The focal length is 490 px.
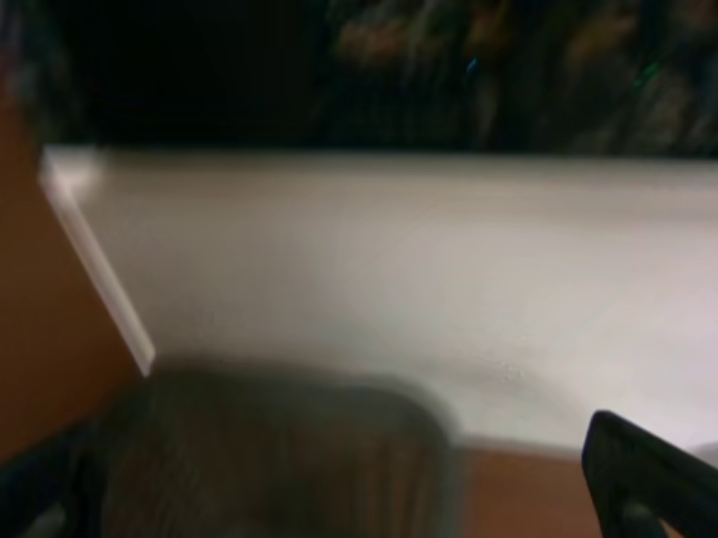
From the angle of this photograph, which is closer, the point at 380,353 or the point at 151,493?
the point at 151,493

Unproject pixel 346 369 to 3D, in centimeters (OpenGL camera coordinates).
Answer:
(-1.7, -13.1, -63.2)

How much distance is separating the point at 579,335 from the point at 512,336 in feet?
0.228

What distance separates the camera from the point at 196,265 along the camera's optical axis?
0.577m

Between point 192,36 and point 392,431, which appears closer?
point 392,431

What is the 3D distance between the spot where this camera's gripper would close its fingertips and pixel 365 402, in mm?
326

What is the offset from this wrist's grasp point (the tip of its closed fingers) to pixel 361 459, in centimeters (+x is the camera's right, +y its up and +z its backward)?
(0.5, -13.7, -34.0)

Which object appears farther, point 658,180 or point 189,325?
point 189,325

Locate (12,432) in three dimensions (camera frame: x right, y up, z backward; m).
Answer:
(-0.371, -0.175, -0.506)

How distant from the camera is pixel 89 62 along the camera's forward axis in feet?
1.945

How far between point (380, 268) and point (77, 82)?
18.04 inches

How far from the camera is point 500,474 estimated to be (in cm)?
64.9

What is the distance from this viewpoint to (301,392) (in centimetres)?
42.5

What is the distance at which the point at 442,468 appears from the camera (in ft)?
1.175

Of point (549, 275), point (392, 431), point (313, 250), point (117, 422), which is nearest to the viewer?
point (392, 431)

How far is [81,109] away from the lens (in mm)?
606

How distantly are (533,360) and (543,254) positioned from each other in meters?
0.145

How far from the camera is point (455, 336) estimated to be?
0.563m

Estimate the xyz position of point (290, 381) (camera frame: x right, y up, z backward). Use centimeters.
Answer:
(-6.3, -10.4, -44.4)

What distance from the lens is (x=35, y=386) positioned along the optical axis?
0.532 m

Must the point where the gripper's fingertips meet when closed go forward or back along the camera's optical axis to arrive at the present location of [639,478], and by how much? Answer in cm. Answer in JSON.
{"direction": "back", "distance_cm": 1.7}

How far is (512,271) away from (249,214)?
0.283 m

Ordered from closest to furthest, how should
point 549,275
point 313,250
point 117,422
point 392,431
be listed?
point 392,431 < point 117,422 < point 549,275 < point 313,250

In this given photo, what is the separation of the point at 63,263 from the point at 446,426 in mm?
476

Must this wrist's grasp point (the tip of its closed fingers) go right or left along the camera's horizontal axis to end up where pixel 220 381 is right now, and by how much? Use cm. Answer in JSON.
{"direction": "left", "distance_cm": 12.9}

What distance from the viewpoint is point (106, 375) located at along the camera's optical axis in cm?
64.0

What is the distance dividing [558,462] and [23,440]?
25.85 inches
